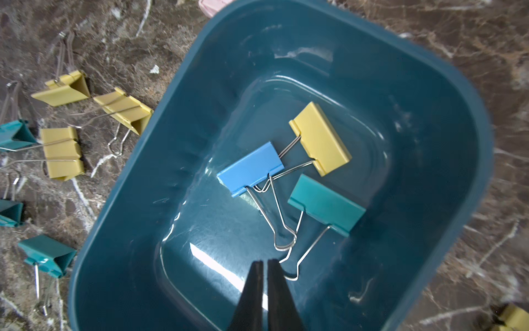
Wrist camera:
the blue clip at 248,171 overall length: 49 mm
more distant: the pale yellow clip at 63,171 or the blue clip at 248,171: the pale yellow clip
